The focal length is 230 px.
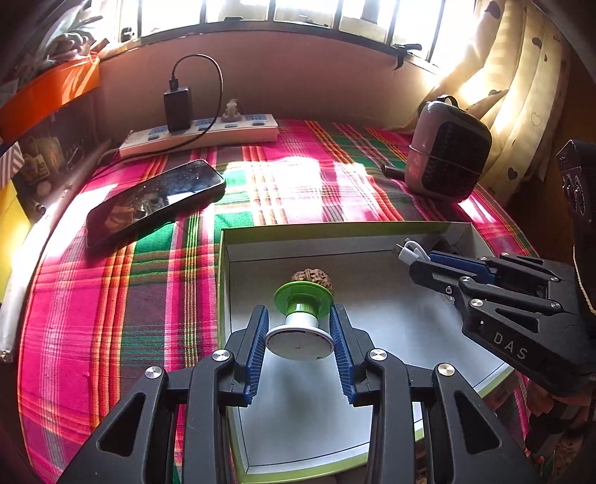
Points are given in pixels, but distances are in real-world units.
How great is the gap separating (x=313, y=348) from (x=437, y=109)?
0.277 m

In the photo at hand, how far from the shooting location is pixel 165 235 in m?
0.180

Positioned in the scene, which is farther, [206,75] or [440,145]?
[206,75]

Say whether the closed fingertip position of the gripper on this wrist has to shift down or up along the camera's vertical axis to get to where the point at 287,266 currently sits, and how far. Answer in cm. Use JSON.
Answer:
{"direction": "up", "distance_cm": 2.5}

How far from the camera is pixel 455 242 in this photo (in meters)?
0.210

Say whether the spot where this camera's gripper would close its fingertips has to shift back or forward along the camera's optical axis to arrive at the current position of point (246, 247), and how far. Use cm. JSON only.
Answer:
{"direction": "forward", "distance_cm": 3.0}

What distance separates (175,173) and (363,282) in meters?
0.228

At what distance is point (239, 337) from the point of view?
0.091 meters

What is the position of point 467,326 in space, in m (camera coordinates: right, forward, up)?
(0.084, 0.087, -0.036)

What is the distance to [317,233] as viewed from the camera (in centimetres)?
16.5

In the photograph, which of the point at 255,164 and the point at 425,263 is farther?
the point at 255,164

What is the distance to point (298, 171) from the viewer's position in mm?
266

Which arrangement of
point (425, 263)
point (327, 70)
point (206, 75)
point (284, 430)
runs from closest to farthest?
point (284, 430), point (425, 263), point (206, 75), point (327, 70)

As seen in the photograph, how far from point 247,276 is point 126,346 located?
4.15 inches

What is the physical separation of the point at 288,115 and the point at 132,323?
480 mm

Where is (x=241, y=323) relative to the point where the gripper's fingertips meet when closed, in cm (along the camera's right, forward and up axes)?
(-3.6, 0.9, -1.0)

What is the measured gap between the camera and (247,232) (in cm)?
15.2

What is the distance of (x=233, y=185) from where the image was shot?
233 millimetres

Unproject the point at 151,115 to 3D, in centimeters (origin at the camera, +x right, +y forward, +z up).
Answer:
(-31.0, 34.9, 29.1)

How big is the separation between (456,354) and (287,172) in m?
0.256

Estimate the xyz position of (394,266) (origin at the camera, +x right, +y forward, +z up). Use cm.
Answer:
(8.3, 18.5, -1.1)

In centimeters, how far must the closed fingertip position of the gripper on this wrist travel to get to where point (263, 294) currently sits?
3.5

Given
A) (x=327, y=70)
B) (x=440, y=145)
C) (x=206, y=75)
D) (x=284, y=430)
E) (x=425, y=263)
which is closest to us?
(x=284, y=430)

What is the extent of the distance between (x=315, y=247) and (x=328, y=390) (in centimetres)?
10.3

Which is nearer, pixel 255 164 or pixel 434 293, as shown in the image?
pixel 434 293

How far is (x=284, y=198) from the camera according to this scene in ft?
0.743

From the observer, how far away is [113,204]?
0.184 m
